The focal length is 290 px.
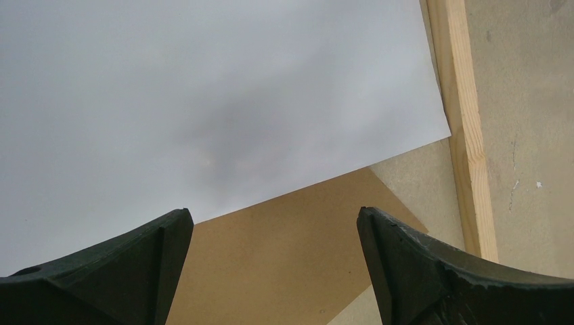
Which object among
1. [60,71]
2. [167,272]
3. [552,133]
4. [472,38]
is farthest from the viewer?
[552,133]

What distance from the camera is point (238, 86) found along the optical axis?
0.697 feet

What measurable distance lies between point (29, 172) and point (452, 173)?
330 millimetres

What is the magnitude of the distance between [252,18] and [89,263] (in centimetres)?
18.3

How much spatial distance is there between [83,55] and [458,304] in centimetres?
25.1

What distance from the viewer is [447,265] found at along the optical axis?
7.6 cm

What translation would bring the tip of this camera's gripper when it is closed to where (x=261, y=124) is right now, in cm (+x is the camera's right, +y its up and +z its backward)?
(-1.5, 5.6, -7.1)

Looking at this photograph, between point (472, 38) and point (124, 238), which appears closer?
point (124, 238)

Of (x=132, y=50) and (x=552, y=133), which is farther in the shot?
(x=552, y=133)

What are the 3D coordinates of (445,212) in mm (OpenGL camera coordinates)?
(133, -40, -250)

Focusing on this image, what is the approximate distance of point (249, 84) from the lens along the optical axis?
0.21m

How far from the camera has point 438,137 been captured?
232mm

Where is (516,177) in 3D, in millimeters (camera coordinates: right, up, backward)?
(196, -10, -250)

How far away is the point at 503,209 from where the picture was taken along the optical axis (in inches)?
10.03

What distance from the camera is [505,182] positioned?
0.819 feet

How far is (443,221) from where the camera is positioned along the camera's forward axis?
251 millimetres

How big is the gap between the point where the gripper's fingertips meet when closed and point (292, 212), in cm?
8.8

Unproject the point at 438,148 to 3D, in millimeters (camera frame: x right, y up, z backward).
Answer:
(121, 14, -238)

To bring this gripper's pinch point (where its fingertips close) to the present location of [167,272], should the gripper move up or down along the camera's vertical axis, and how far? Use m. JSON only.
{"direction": "down", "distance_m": 0.020}

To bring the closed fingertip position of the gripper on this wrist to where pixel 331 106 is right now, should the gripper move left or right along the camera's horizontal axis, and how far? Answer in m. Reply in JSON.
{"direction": "right", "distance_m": 0.038}

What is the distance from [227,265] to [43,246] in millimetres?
142

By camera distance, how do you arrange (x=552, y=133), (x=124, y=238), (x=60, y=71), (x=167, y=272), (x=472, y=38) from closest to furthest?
1. (x=124, y=238)
2. (x=167, y=272)
3. (x=60, y=71)
4. (x=472, y=38)
5. (x=552, y=133)

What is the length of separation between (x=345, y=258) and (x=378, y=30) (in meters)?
0.18

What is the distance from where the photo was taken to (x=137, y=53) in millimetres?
202

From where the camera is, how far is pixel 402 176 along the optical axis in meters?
0.24

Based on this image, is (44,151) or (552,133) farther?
(552,133)

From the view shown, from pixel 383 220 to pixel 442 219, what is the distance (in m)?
0.16
